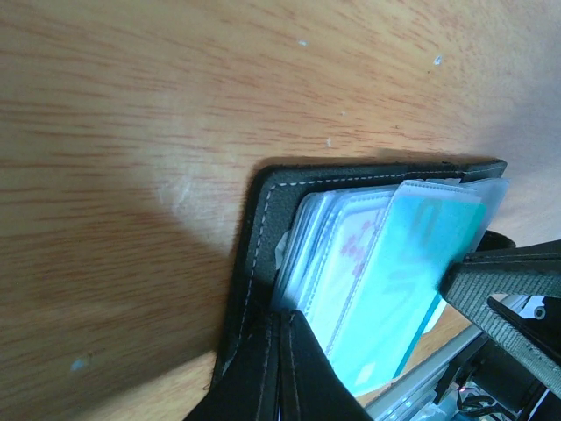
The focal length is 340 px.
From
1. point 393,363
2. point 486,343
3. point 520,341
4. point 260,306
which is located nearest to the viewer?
point 260,306

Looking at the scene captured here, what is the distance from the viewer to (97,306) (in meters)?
0.063

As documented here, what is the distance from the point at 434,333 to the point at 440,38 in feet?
0.786

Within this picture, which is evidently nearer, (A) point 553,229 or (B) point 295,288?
(B) point 295,288

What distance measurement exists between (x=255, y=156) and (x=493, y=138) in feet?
0.431

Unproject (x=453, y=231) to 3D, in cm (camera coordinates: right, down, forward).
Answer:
(6.4, 0.9, 12.4)

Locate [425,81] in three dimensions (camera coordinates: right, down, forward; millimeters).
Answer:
(42, -36, 97)

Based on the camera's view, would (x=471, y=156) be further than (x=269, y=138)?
Yes

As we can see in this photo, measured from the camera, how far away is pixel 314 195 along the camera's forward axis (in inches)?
3.16

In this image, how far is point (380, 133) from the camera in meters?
0.095

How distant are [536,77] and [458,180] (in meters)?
0.067

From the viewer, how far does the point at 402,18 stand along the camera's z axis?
79 millimetres

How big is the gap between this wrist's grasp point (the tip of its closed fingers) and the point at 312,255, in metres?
0.025

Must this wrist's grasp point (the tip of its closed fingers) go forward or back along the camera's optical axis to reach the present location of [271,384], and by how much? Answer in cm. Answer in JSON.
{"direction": "back", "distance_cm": 3.0}

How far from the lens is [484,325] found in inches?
5.14

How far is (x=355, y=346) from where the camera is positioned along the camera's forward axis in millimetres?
122

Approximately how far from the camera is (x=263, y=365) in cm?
6.5

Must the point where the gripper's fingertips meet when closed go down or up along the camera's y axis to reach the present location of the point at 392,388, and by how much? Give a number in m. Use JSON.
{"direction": "down", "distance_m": 0.119}

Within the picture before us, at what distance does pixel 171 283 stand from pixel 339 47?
0.199 ft

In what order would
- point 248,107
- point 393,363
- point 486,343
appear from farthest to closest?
point 486,343, point 393,363, point 248,107

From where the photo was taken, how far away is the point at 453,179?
131 mm

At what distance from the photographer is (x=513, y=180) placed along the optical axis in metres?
0.206

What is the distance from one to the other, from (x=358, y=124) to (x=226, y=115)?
39 mm

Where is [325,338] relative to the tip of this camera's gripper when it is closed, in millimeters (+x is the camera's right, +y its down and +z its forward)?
(14, 7, 12)

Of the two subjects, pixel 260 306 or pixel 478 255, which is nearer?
pixel 260 306

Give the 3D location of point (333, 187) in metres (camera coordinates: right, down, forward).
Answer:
(0.014, -0.005, 0.086)
